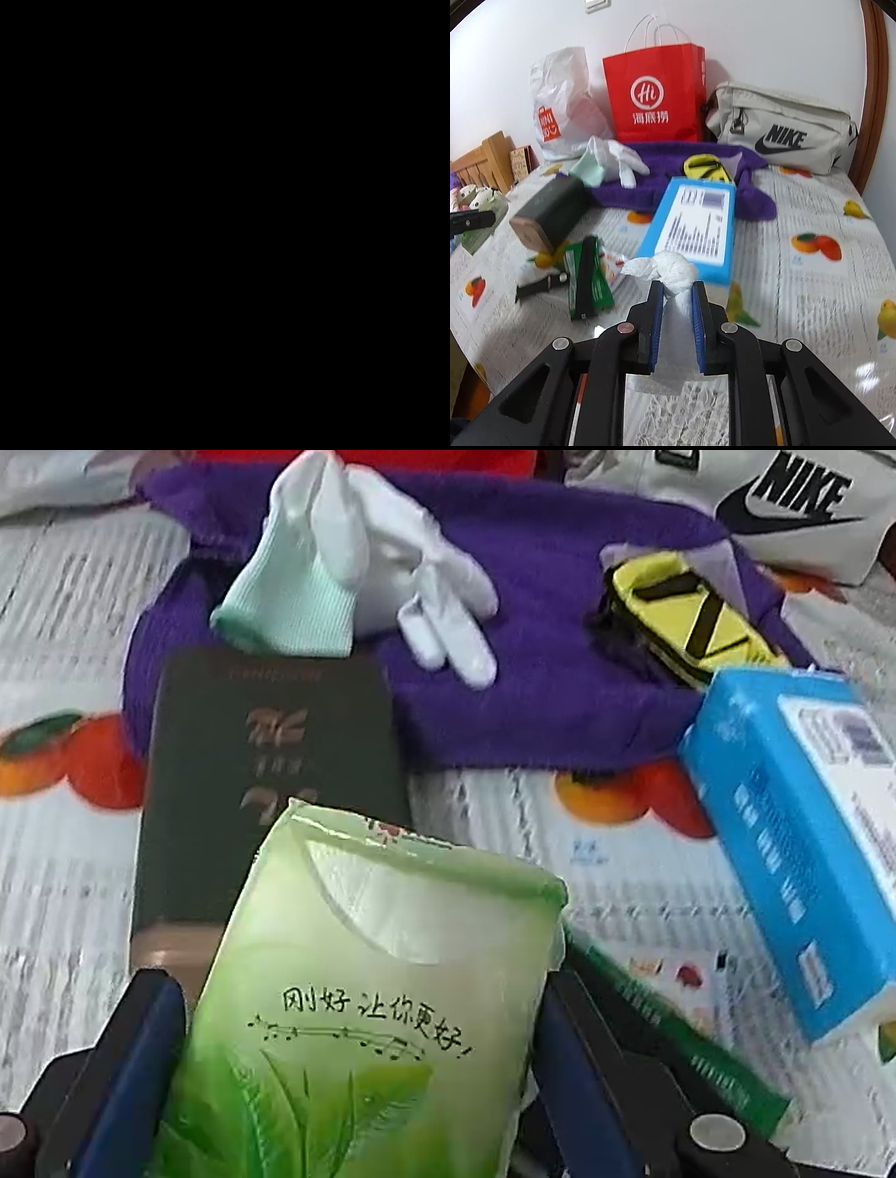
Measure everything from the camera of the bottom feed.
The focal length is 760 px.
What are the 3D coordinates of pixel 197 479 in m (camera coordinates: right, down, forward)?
(-0.133, -0.183, 0.367)

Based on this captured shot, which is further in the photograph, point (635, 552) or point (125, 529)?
point (635, 552)

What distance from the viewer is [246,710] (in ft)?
0.750

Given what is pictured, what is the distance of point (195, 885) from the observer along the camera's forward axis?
0.607 ft

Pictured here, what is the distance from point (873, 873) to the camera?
0.253 meters

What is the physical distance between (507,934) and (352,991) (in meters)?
0.024

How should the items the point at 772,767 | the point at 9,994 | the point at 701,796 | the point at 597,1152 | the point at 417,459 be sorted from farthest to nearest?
1. the point at 417,459
2. the point at 701,796
3. the point at 772,767
4. the point at 9,994
5. the point at 597,1152

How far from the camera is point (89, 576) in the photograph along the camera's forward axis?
1.169ft

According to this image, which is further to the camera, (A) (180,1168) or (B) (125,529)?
(B) (125,529)

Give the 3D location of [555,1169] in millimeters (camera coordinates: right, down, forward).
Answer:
(36, 109, 213)

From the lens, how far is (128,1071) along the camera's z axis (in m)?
0.082

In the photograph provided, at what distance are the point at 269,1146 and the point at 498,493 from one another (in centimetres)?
43.4

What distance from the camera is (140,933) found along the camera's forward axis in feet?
0.578

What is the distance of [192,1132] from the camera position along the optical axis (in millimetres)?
92

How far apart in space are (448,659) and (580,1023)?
270mm

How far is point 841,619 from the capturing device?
51.9 centimetres

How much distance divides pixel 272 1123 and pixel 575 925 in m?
0.203

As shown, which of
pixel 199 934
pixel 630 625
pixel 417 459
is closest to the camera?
pixel 199 934

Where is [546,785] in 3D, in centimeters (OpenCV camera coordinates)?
(4.2, -1.2, 32.3)

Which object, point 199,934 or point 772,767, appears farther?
point 772,767

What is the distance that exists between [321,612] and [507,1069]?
0.819 feet

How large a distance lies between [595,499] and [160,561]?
0.280 m

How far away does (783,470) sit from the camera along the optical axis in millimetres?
473
